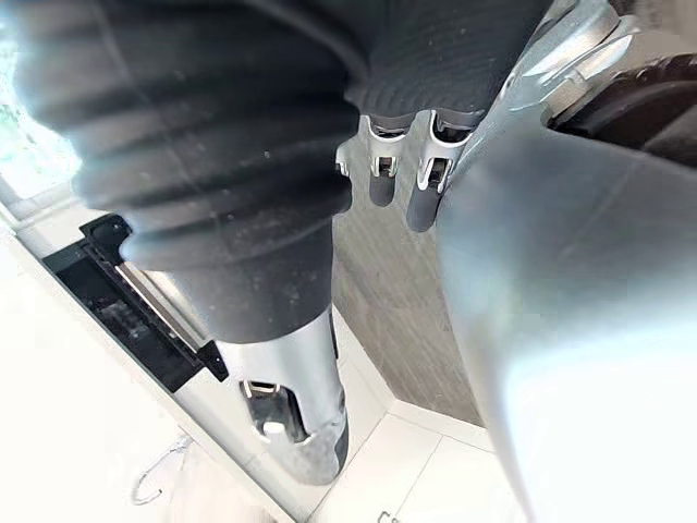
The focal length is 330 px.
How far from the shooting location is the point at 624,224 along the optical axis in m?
0.080

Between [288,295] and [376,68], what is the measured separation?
52 mm

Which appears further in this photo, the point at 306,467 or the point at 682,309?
the point at 306,467

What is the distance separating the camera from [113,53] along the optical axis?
0.042 m

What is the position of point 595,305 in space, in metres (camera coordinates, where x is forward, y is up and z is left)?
(0.080, -0.008, -0.061)

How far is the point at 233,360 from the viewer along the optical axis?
0.239 feet

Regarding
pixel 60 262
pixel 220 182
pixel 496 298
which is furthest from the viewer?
pixel 60 262

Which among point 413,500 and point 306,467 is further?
point 413,500

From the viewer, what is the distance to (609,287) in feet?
0.258

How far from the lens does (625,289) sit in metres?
0.076

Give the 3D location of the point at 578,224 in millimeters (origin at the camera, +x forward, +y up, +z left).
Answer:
(88, 13, -63)

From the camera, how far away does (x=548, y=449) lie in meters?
0.063

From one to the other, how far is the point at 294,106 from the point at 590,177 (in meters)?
0.084

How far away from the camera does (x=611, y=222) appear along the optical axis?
8.3cm

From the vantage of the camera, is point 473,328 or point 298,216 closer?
point 298,216

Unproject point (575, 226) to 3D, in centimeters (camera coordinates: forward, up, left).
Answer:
(8.9, 1.3, -6.3)

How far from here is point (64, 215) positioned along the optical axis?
41.65 inches

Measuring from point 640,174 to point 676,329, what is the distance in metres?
0.039

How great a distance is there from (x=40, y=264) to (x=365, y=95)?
1.306m

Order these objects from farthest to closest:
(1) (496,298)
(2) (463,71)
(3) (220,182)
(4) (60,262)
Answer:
(4) (60,262) → (1) (496,298) → (2) (463,71) → (3) (220,182)

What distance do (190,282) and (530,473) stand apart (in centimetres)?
7.9

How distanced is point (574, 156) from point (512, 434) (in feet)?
0.261

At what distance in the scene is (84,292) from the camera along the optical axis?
105.8cm
